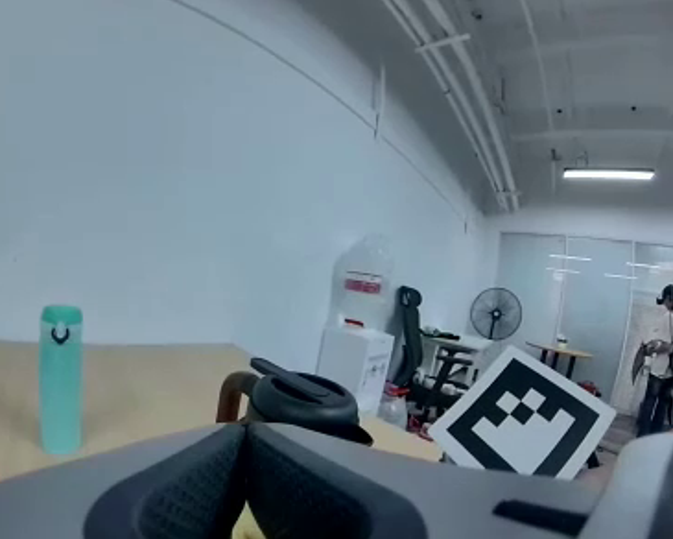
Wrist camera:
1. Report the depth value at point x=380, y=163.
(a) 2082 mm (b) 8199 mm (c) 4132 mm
(a) 2082 mm
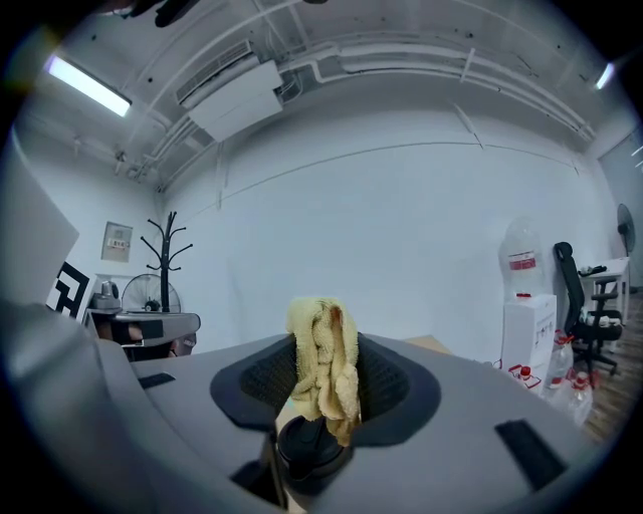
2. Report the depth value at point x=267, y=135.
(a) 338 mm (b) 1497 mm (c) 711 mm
(b) 1497 mm
